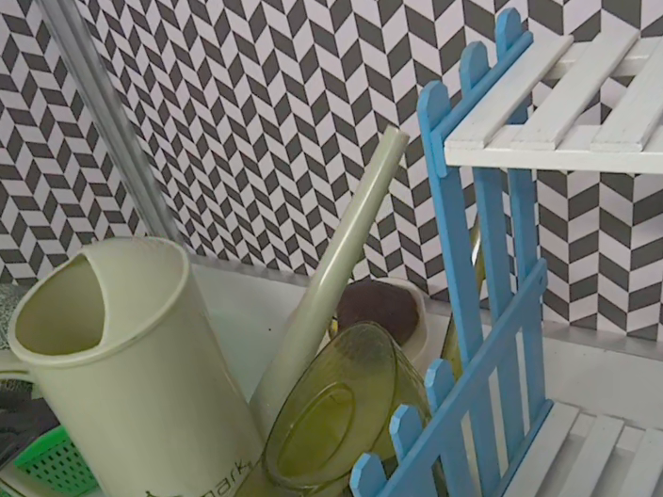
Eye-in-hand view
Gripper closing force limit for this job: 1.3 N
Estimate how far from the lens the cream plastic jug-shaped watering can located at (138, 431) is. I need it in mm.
301 mm
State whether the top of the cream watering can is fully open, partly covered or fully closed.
Partly covered
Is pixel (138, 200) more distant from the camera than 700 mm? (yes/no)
yes
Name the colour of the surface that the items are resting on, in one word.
White
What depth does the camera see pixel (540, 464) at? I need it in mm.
472 mm
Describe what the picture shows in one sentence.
A cream watering can with a long spout stands beside a greenish see-through container and a blue and white slatted shelf, in front of a wall with a black and white geometric pattern.
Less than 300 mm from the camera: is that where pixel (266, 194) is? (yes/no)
no
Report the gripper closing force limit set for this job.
1.3 N
